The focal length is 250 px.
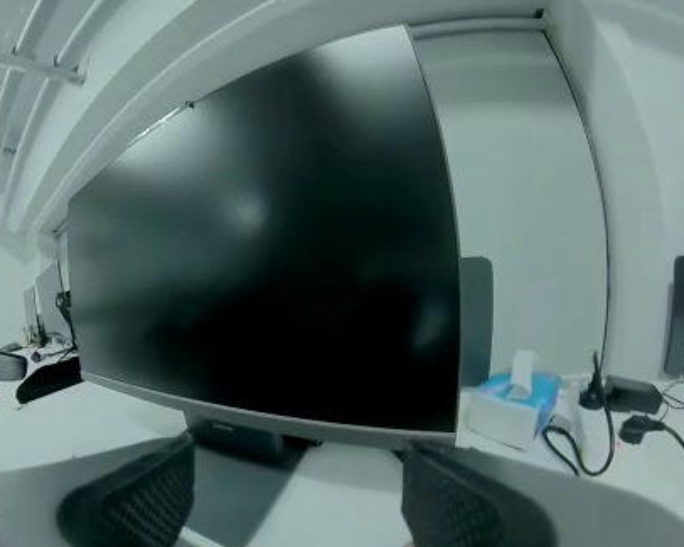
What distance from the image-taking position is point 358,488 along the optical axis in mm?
234

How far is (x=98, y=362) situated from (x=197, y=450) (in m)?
0.20

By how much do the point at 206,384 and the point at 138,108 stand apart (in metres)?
1.28

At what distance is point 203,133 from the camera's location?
211mm

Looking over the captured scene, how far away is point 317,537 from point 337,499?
56 millimetres

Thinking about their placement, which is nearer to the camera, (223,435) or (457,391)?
(457,391)

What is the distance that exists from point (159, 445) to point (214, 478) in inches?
10.75

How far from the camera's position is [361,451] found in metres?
0.30

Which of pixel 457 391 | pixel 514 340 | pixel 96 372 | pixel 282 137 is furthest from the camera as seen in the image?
pixel 514 340

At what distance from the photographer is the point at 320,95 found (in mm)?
183

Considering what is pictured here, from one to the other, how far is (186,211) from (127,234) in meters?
0.11

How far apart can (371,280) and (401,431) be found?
0.354ft

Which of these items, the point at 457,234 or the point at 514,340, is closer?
the point at 457,234

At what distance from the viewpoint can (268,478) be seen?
9.24 inches

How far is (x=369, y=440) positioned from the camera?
0.16 metres

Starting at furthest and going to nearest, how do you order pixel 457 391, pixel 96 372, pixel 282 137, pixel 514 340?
pixel 514 340, pixel 96 372, pixel 282 137, pixel 457 391

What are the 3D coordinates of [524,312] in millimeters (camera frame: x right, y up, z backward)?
(521, -92, -667)

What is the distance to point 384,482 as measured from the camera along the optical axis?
0.24m

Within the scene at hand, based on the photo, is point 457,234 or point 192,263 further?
point 192,263

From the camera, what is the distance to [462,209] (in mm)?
714

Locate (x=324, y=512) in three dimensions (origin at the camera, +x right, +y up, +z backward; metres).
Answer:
(-0.007, -0.245, -0.197)

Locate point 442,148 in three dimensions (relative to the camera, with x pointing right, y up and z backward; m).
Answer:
(0.067, 0.082, -0.163)

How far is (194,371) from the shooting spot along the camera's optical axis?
0.677 feet
